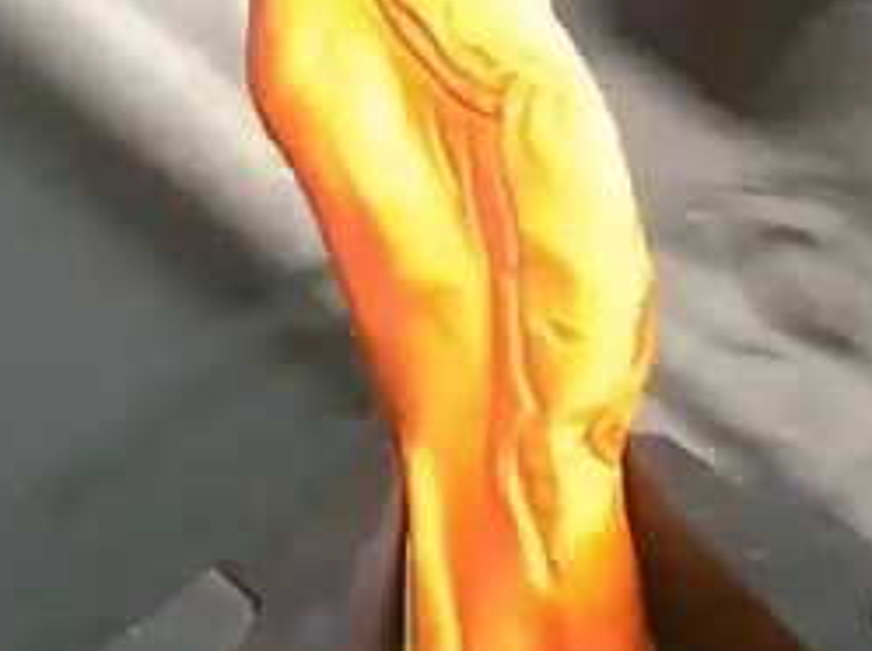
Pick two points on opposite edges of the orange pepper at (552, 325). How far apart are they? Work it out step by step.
Actual span ≈ 2.6 cm
Edges: (367, 360), (653, 307)
Span in pixels = sqrt((653 - 367)^2 + (360 - 307)^2) = 291 px
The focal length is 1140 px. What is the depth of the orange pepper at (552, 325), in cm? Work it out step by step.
Distance from the camera = focal length * actual span / span in pixels = 1140 * 2.6 / 291 = 10.2 cm
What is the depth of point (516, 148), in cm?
10.2
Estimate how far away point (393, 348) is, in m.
0.099
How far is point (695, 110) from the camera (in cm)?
244.3
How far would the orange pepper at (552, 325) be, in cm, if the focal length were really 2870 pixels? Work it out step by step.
Distance from the camera = focal length * actual span / span in pixels = 2870 * 2.6 / 291 = 25.6 cm
